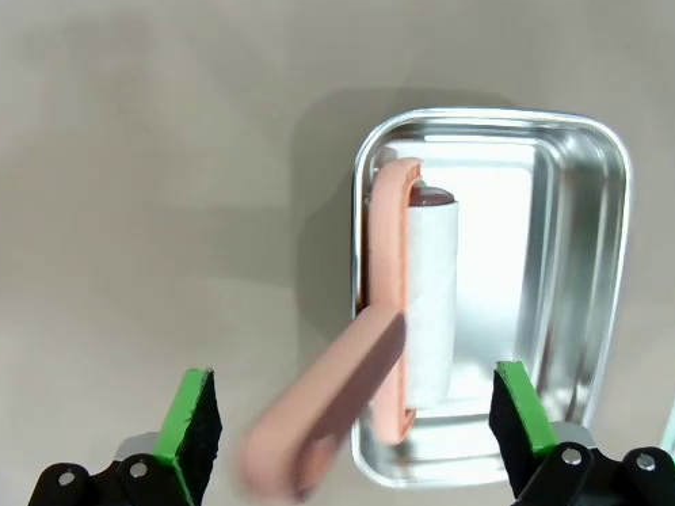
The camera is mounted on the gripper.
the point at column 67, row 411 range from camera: 279mm
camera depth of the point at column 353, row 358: 160mm
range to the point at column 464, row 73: 235mm
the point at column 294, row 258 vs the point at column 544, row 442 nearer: the point at column 544, row 442
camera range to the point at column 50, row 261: 253mm
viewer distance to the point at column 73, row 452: 288mm
